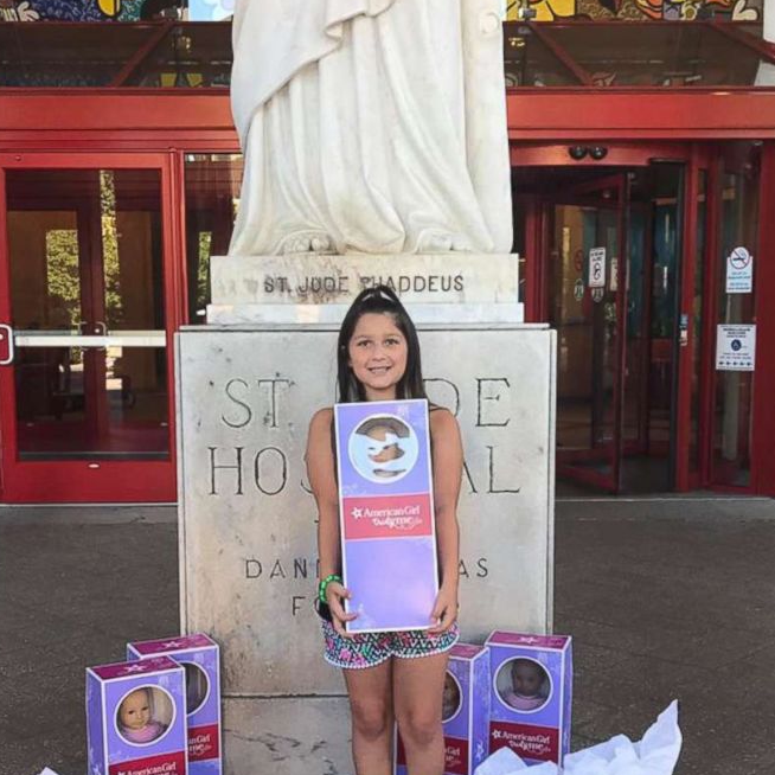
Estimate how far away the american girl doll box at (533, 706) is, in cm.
345.1
